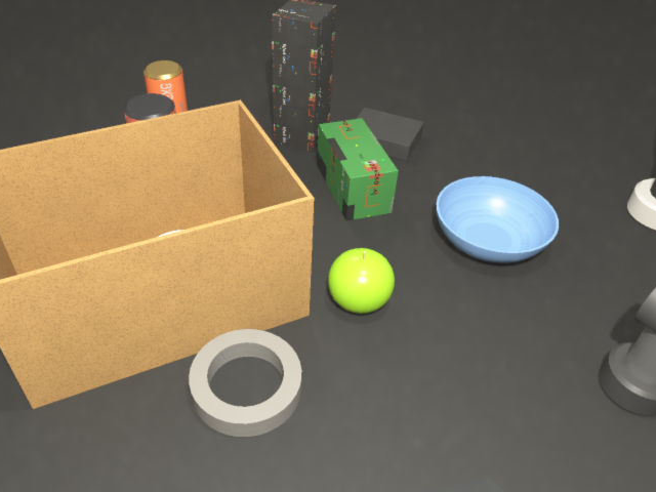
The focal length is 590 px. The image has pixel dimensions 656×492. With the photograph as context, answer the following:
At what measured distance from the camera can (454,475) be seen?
0.546m

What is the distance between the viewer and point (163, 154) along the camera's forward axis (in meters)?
0.681

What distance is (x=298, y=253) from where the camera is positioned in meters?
0.601

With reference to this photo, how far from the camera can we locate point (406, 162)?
0.907 m

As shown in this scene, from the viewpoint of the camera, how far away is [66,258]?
71.1cm

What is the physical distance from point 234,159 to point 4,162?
0.257m

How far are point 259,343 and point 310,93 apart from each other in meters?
0.401

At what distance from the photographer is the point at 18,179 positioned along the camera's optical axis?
2.033 ft

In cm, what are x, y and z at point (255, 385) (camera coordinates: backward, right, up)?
(-60.3, -7.4, -14.3)

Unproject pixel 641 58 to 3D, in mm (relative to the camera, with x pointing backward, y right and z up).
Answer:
(-1203, 617, 369)

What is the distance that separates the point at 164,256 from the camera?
0.522 m

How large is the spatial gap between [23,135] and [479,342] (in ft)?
2.464

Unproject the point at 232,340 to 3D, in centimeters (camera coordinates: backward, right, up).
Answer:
(-61.4, -10.0, -9.9)

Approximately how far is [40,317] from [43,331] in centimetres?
1.9

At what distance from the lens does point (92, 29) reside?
121.3 cm

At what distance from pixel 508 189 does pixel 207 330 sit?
44.6 centimetres

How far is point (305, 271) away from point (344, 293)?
53mm

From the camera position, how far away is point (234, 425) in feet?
1.798
